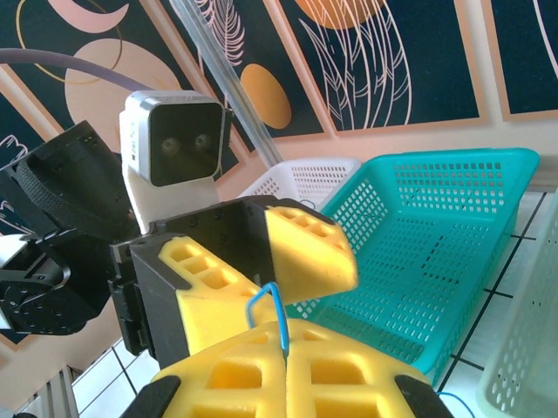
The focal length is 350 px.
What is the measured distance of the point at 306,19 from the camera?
63.6 cm

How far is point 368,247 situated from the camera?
1.903 ft

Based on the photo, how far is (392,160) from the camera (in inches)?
22.86

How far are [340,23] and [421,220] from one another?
0.37 meters

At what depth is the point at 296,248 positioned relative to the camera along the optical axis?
17.8cm

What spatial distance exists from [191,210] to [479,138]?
53.4cm

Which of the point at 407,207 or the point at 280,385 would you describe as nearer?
the point at 280,385

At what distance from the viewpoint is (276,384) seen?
6.1 centimetres

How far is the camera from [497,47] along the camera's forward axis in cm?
45.8

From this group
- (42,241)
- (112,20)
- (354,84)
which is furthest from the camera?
(112,20)

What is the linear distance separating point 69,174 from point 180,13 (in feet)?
2.53

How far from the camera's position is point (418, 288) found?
1.552 ft

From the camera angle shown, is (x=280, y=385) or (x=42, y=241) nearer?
(x=280, y=385)

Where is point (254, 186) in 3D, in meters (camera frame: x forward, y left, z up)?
(0.788, 0.056, 0.059)

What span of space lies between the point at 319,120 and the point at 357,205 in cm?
29.5

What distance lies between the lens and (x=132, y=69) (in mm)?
781

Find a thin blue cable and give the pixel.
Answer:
(277,305)

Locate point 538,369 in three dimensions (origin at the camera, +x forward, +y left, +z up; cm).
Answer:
(33.1, -25.2, -15.2)
